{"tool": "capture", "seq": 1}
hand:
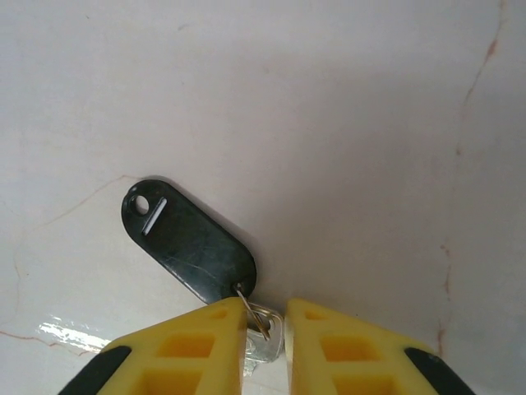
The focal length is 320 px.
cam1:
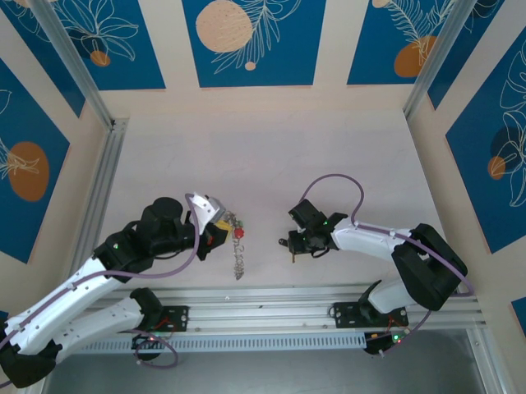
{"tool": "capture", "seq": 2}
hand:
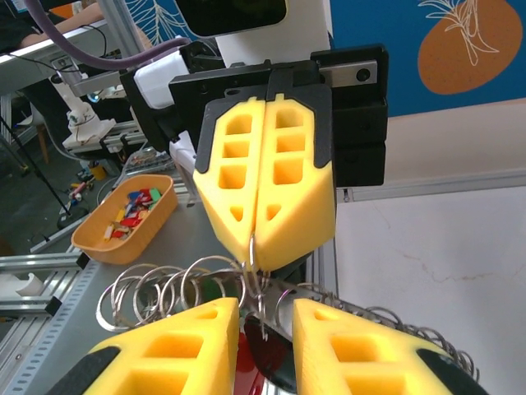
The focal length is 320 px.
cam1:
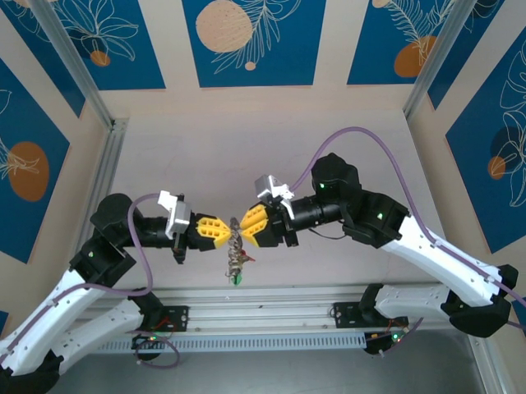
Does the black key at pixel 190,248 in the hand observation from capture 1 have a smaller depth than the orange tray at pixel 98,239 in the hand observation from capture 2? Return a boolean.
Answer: True
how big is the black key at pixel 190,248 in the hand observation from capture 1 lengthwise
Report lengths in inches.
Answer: ~1.9 inches
